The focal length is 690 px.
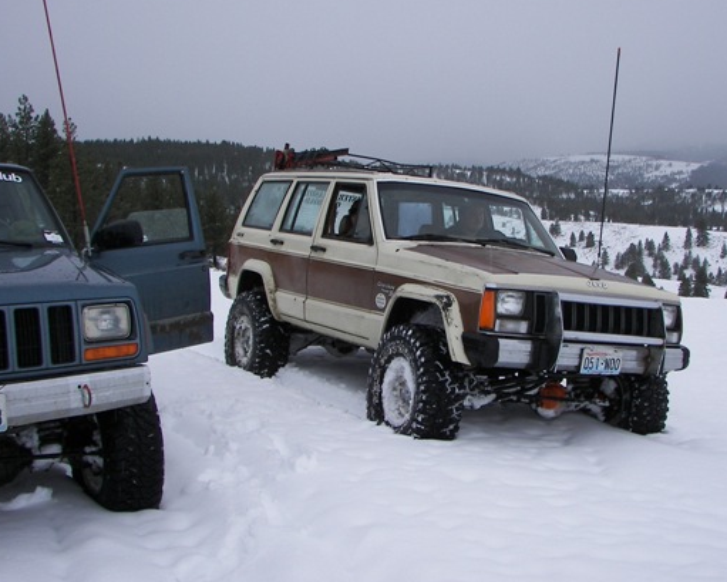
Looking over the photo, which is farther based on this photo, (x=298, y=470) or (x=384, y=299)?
(x=384, y=299)

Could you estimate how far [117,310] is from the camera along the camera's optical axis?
344 cm

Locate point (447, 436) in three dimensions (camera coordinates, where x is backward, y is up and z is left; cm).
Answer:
(-474, -99, -57)

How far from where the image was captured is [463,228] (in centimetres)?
581

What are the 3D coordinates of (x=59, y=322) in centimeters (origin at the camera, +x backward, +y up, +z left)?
(-326, -14, 141)

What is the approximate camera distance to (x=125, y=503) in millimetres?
3681

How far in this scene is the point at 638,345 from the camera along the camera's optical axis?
485cm

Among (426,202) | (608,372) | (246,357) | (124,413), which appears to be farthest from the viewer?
(246,357)

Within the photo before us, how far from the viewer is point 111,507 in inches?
147

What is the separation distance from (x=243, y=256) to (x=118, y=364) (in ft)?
13.6

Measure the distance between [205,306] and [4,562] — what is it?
85.6 inches

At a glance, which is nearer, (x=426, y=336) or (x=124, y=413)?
(x=124, y=413)

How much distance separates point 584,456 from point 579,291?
3.74 ft

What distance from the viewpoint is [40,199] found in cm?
448

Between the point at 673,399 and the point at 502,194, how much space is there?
2.81 meters

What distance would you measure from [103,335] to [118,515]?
3.31 feet

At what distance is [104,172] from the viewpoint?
5717 cm

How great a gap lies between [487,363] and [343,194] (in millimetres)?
2482

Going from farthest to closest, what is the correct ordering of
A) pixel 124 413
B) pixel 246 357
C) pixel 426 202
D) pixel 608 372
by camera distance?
1. pixel 246 357
2. pixel 426 202
3. pixel 608 372
4. pixel 124 413

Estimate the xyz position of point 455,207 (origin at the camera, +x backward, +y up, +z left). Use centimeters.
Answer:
(-592, 72, -80)

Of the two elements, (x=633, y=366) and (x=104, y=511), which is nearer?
(x=104, y=511)

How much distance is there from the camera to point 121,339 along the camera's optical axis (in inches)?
135

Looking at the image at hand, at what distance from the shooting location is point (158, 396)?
6.03m
